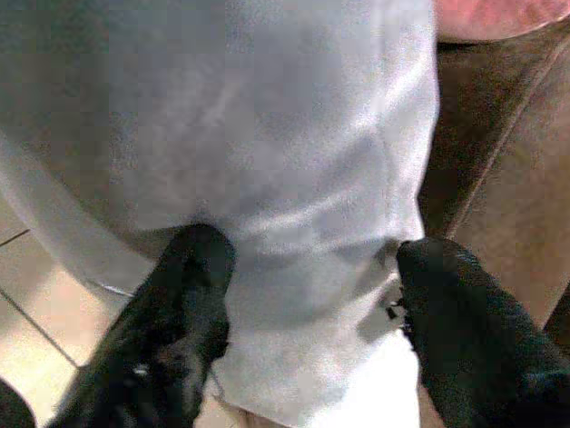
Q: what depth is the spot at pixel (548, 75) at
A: The spot at pixel (548, 75) has a depth from the camera of 315 millimeters.
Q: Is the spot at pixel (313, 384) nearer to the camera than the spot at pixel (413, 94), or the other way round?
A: In the depth comparison of the spot at pixel (413, 94) and the spot at pixel (313, 384), the closer one is the spot at pixel (413, 94).
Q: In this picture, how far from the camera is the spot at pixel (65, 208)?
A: The depth of the spot at pixel (65, 208) is 90 millimeters.
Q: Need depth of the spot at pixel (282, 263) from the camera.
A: From the look of it, the spot at pixel (282, 263) is 101 millimeters from the camera.
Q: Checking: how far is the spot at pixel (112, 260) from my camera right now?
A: Along the camera's viewing axis, the spot at pixel (112, 260) is 100 millimeters out.
